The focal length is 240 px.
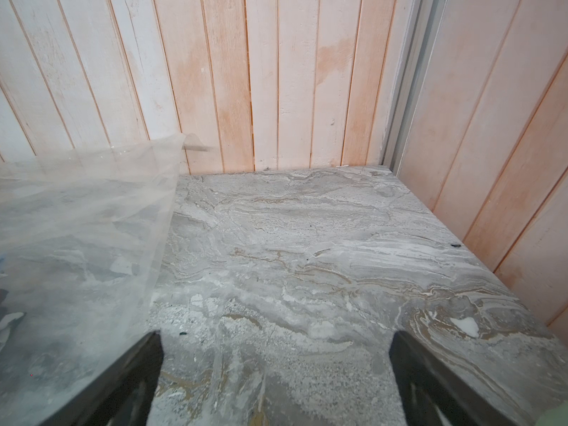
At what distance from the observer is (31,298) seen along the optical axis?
9.74 inches

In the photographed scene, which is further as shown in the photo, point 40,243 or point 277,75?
point 277,75

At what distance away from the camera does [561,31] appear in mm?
242

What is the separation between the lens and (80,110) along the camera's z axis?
432 millimetres

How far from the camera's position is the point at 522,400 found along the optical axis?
0.18 meters

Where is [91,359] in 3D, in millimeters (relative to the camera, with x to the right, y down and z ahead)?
(-162, 115, 197)

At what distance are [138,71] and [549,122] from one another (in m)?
0.57

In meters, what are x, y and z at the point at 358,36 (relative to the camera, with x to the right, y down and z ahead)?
(0.123, -0.276, 0.399)

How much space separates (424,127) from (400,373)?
1.489ft

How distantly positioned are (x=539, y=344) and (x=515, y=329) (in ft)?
0.05

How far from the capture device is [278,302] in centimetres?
24.1

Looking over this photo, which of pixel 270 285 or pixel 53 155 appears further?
pixel 53 155

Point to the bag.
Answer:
(62, 221)

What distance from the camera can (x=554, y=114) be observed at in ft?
0.83

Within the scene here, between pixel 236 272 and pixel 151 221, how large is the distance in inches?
6.89

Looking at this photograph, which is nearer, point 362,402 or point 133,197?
point 362,402

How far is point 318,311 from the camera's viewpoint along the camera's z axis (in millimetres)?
234

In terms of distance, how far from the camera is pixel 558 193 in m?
0.25
